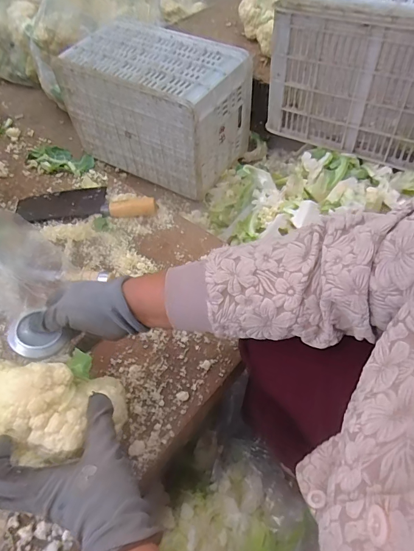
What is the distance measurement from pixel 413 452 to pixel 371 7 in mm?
666

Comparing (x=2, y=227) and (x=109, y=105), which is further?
(x=109, y=105)

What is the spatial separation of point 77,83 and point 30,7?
59.4 cm

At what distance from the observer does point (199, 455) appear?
1.982 feet

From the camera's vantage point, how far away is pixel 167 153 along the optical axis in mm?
1051

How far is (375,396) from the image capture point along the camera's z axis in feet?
0.778

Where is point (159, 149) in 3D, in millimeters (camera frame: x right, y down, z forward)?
(-132, -354, 1052)

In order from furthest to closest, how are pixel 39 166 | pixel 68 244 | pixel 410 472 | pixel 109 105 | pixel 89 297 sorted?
pixel 109 105 > pixel 39 166 > pixel 68 244 > pixel 89 297 > pixel 410 472

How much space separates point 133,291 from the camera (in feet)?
1.236

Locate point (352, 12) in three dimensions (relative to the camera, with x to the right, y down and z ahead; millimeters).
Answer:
(235, -426, 606)

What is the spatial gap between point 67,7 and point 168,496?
4.207 feet

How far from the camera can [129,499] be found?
0.301 m

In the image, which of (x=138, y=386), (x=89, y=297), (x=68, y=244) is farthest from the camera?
(x=68, y=244)

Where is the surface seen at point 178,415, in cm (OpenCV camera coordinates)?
(-3.5, 17.2, 46.0)

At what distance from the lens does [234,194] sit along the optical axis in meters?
1.104

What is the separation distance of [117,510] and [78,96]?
1.048 metres

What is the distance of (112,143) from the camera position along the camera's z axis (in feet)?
3.694

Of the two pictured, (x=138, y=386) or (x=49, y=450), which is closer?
(x=49, y=450)

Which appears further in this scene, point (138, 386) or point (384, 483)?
point (138, 386)

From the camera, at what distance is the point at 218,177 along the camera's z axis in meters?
1.133

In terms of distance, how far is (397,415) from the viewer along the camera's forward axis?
0.213 m

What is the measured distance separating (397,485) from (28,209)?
0.687m

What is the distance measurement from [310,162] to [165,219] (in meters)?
0.316
